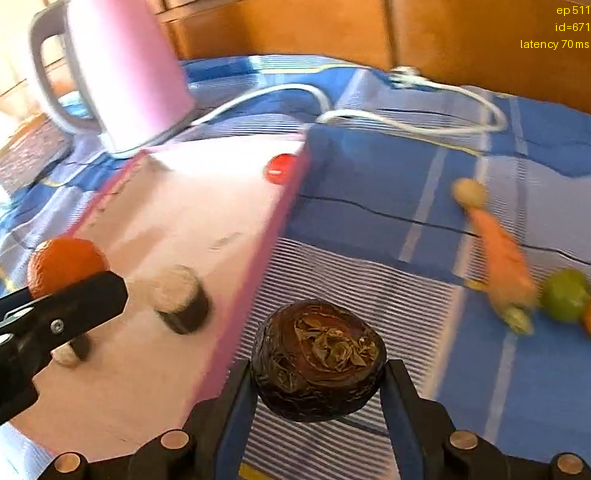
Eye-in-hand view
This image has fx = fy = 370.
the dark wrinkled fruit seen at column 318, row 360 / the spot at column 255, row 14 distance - 21in
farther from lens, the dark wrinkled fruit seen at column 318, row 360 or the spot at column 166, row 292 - The spot at column 166, row 292
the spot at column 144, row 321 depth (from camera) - 9in
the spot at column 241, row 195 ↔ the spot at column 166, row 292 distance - 5in
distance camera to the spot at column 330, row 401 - 4in
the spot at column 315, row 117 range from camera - 16in
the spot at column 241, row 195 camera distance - 12in
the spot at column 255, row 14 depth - 19in
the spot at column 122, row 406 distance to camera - 7in
